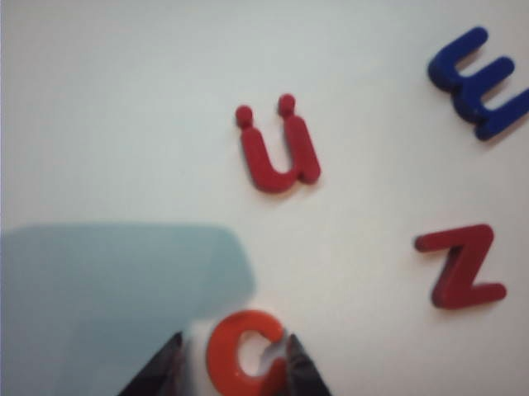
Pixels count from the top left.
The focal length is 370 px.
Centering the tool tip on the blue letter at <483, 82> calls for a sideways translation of 0.08 meters to the right.
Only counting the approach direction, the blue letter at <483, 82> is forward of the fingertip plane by 0.06 meters.
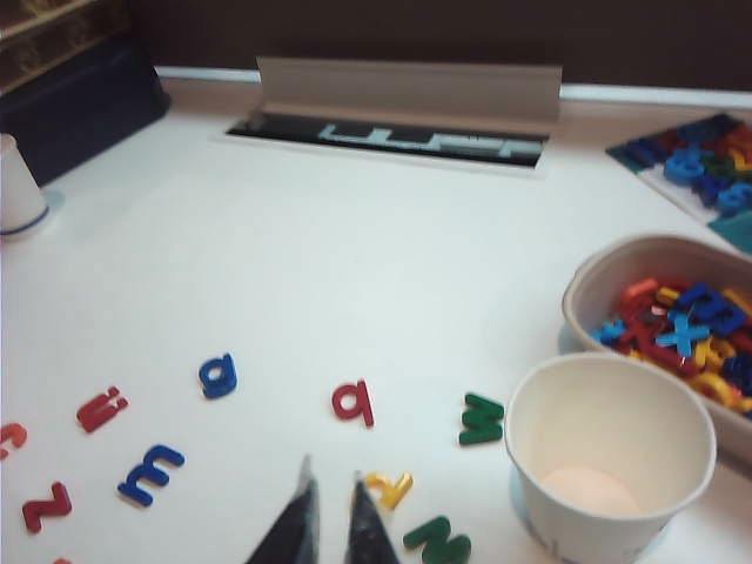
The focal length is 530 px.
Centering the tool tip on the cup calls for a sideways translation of 0.12 meters to the right.
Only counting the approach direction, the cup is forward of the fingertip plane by 0.12 meters.
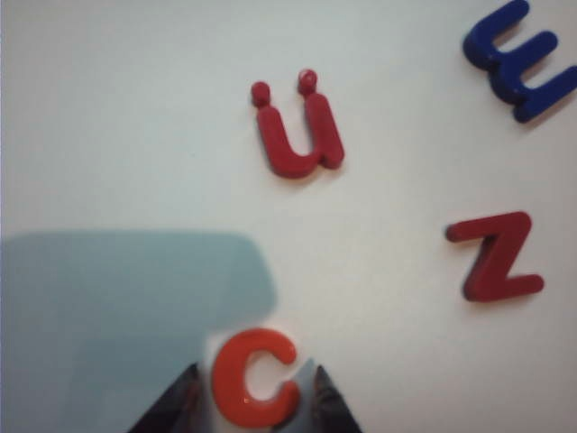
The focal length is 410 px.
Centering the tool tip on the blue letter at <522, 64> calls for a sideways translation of 0.08 meters to the right.
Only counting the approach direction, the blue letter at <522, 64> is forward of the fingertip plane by 0.06 meters.
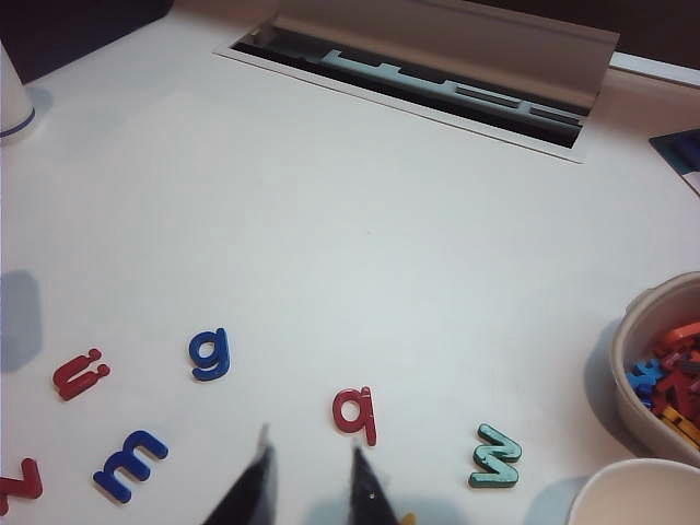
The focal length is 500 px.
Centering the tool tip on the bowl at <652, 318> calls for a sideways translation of 0.17 meters to the right.
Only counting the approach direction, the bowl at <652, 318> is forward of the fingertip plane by 0.16 meters.
